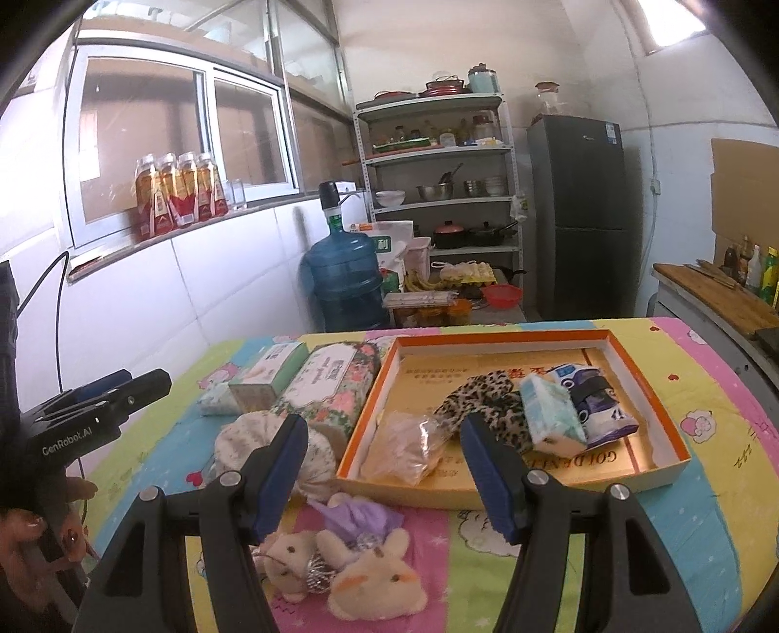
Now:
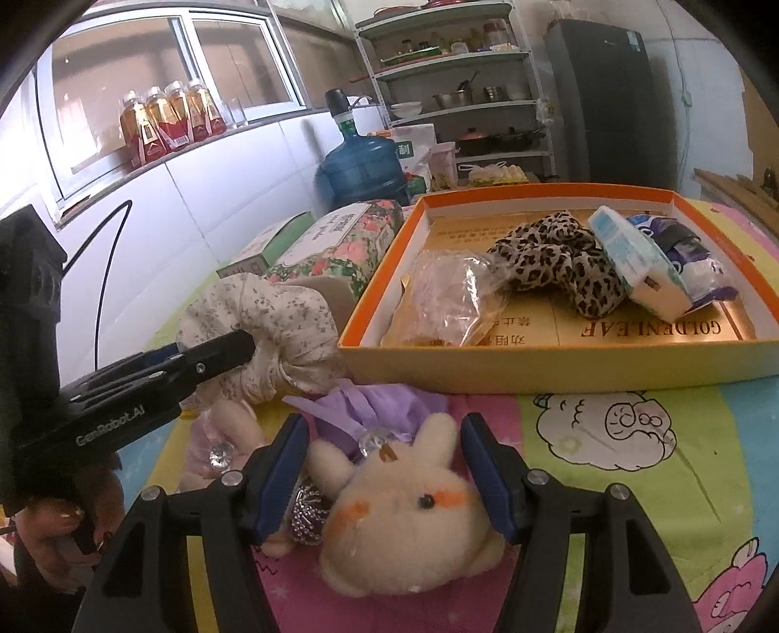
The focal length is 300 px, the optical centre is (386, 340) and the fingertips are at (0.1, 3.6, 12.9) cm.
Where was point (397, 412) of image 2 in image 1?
[374, 521]
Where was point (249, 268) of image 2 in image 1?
[259, 392]
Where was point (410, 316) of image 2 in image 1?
[382, 457]
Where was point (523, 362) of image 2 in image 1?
[453, 495]
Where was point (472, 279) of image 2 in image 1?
[425, 439]
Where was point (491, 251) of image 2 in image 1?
[442, 408]
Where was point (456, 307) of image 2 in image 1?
[413, 458]
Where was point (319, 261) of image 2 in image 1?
[321, 410]
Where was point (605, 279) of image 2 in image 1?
[522, 431]
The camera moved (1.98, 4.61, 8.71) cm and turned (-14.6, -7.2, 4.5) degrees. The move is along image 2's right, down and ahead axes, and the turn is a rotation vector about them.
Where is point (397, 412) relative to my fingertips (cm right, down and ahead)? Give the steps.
In image 1: (374, 521)
Lens distortion: noticeable, but triangulation still works here
Corrected for the turn = (374, 521) rotated by (14.6, 7.2, -4.5) degrees = (421, 428)
Disparity in x = 421 - 397 = 24 px
Pixels from centre = 421 - 386 = 35 px
Depth = (focal length * move right - pixels from centre * move ahead) / disparity = (300 * 1.98 - 35 * 8.71) / 24 = (594 - 304.85) / 24 = 289.15 / 24 = 12.0 cm
Right of the camera = (x - centre x) * depth / focal length = (397 - 386) * 12.0 / 300 = 0.4 cm
Down from the camera = (y - centre y) * depth / focal length = (412 - 340) * 12.0 / 300 = 2.9 cm
From the fingertips = (right, down, depth) - fingertips = (0.4, 2.9, 12.0) - (0.1, 3.6, 12.9) = (0.3, -0.7, -0.9) cm
Would closing now pinch that exact spot? yes
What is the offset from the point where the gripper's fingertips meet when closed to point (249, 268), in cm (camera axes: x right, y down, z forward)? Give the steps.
In image 1: (259, 392)
Lens distortion: small
Corrected for the turn = (259, 392) rotated by (14.6, 7.2, -4.5) degrees = (304, 322)
Disparity in x = 304 - 249 = 55 px
Pixels from centre = 304 - 386 = -82 px
Depth = (focal length * move right - pixels from centre * move ahead) / disparity = (300 * 1.98 - (-82) * 8.71) / 55 = (594 - (-714.22)) / 55 = 1308.22 / 55 = 23.8 cm
Right of the camera ~ -12.0 cm
Down from the camera ~ -6.4 cm
From the fingertips = (right, down, depth) - fingertips = (-12.0, -6.4, 23.8) - (0.1, 3.6, 12.9) = (-12.1, -10.0, 10.9) cm
Would closing now pinch that exact spot? no
